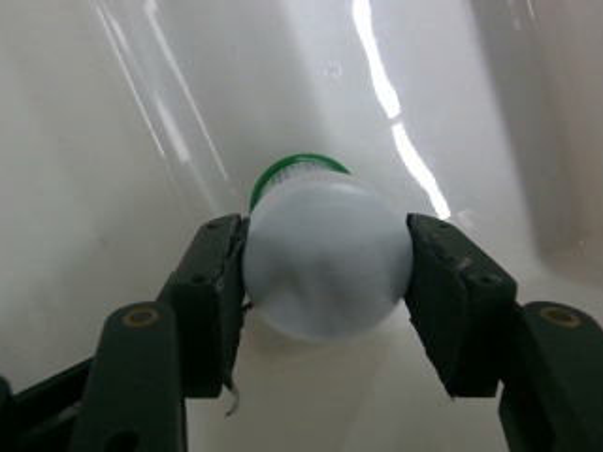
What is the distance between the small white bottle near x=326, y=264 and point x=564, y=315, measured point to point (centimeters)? 4.4 centimeters
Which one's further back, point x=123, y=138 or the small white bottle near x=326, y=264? point x=123, y=138
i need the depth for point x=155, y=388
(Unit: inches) 2.1 inches
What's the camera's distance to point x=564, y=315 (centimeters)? 7.0 centimeters
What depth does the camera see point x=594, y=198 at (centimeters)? 16.8 centimeters
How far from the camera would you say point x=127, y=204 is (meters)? 0.169 meters
